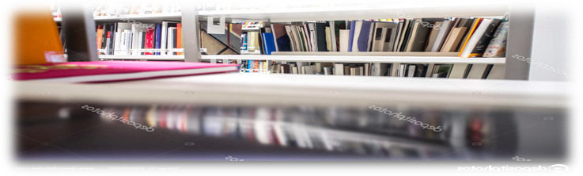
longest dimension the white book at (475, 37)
0.25 metres
